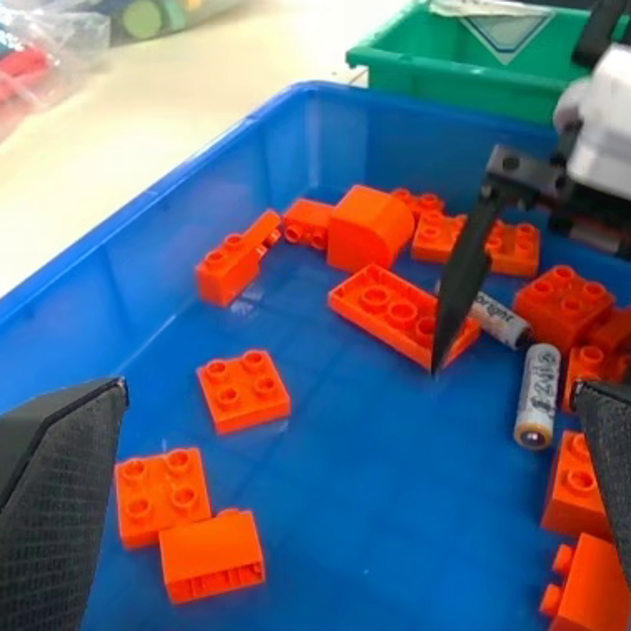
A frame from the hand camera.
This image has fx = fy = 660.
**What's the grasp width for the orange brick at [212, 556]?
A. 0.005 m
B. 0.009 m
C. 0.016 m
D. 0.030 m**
D. 0.030 m

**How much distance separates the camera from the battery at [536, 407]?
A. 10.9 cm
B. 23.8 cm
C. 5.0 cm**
B. 23.8 cm

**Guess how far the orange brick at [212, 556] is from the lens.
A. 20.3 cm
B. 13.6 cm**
A. 20.3 cm

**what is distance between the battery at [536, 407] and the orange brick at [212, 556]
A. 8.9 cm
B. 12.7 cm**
B. 12.7 cm

